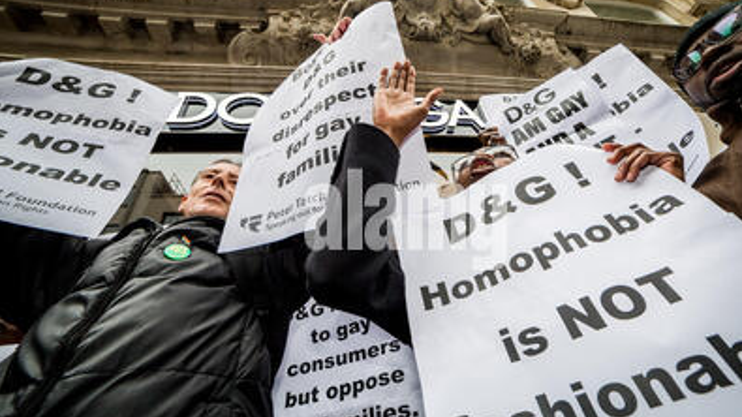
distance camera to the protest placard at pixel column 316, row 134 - 85 centimeters
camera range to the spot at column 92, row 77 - 104 centimeters
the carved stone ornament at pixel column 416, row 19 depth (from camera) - 251 centimeters
